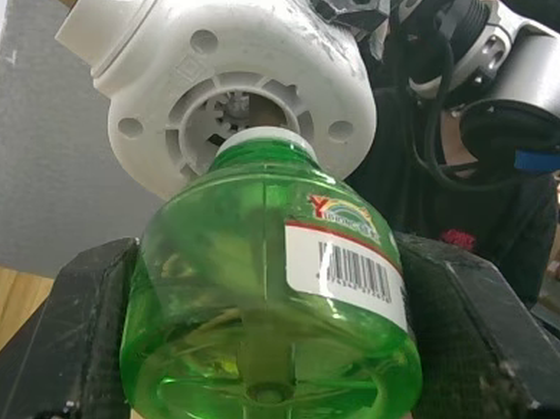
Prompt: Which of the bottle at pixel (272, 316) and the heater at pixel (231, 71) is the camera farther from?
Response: the heater

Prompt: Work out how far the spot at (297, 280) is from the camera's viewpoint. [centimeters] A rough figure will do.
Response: approximately 7 centimeters

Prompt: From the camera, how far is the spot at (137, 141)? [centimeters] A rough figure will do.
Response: approximately 13 centimeters

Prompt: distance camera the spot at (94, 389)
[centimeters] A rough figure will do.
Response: approximately 6 centimeters

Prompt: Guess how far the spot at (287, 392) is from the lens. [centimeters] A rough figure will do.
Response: approximately 8 centimeters

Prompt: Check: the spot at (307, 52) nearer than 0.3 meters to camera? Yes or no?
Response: yes

